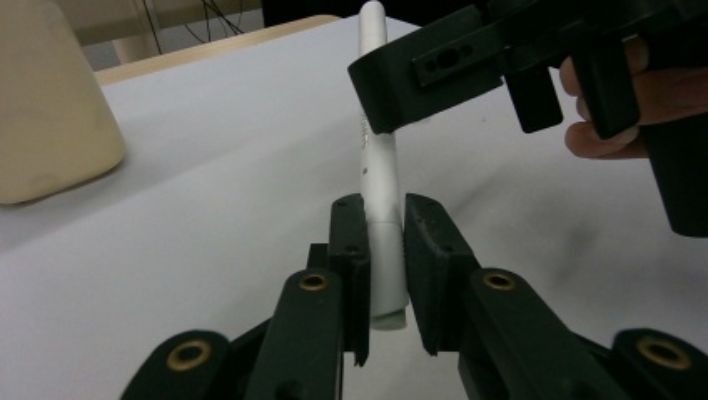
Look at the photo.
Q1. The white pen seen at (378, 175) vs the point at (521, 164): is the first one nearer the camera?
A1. yes

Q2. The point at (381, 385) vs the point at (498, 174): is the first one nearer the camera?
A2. yes

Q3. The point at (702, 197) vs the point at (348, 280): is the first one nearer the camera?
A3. no

